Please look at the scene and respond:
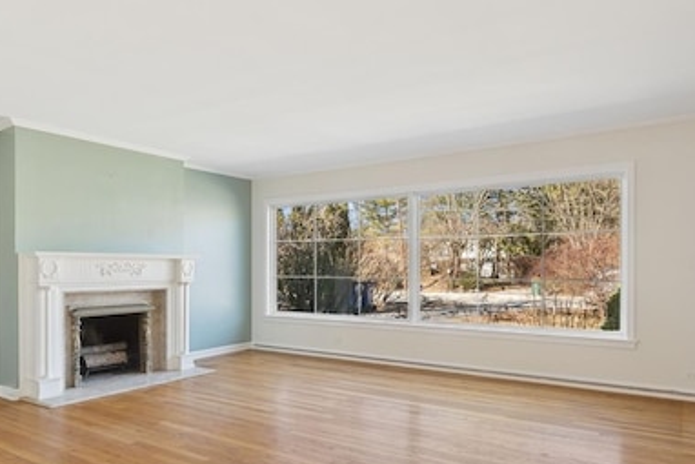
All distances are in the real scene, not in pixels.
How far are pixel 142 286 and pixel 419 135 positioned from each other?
3.29m

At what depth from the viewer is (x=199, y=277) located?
6.60 metres

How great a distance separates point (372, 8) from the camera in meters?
2.61

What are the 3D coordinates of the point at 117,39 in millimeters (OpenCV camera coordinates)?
(-1302, -1092, 3094)

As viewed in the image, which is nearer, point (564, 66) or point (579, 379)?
point (564, 66)

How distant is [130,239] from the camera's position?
5.59m

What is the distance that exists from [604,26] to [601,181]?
7.81 ft

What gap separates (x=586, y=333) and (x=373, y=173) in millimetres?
3091

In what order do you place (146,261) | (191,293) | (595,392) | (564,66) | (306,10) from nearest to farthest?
(306,10) → (564,66) → (595,392) → (146,261) → (191,293)

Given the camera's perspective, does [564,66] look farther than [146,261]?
No

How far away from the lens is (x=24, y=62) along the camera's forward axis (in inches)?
137

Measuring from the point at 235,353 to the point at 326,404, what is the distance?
292cm

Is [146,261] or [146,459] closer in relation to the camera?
[146,459]

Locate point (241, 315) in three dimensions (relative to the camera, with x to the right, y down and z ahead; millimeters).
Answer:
(-1472, 1213, 7133)

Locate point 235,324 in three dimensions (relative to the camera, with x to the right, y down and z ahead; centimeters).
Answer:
(-153, 133, 705)

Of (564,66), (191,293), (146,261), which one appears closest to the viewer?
(564,66)

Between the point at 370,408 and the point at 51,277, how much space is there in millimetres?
3064

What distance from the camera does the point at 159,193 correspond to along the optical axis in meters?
5.91

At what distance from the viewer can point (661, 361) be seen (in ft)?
13.5

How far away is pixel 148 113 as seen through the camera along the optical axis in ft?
14.8

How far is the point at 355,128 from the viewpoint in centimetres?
481

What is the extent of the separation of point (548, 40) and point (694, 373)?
3.18 meters

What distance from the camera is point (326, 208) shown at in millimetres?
6820
